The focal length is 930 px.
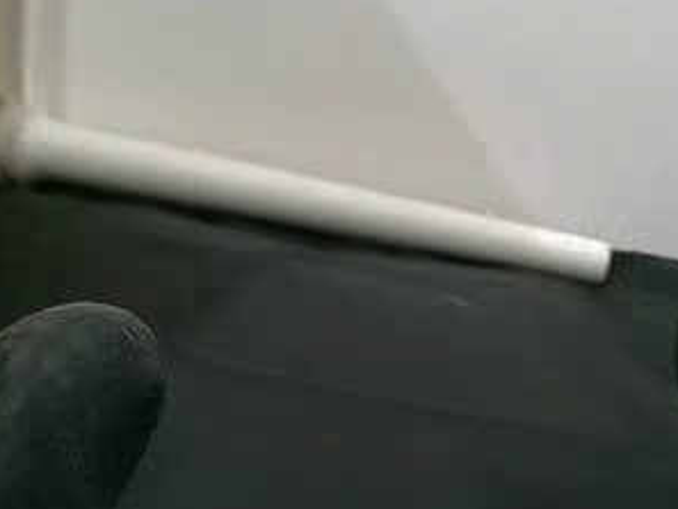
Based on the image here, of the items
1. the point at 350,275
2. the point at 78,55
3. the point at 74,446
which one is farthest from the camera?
the point at 78,55

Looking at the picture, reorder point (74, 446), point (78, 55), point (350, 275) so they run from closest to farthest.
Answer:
1. point (74, 446)
2. point (350, 275)
3. point (78, 55)

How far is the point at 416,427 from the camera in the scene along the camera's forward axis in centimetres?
31.7

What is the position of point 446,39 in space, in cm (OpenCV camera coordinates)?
(6.6, -13.1, 56.1)

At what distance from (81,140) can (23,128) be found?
4.3 centimetres

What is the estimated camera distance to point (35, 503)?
0.07m

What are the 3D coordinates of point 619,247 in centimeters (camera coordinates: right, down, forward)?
(17.4, -0.4, 56.8)

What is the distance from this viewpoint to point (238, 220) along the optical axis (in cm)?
54.2

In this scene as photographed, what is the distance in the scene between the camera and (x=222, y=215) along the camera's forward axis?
0.54m

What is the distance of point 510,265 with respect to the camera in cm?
52.7

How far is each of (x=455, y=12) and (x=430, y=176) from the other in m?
0.10

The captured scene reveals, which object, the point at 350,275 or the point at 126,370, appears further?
the point at 350,275

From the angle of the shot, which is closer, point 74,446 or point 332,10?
point 74,446

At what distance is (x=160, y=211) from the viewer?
54.3 cm

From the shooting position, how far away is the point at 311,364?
0.36m

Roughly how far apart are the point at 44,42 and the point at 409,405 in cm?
40.8

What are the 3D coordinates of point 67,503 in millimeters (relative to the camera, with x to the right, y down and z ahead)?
(-22, 21, 77)

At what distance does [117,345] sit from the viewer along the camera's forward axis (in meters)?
0.09

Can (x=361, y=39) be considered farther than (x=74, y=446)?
Yes

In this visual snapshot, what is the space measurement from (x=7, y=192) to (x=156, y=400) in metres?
0.48

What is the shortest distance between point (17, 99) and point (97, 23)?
0.235ft

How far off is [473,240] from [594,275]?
7.1cm

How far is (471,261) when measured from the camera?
0.53 meters
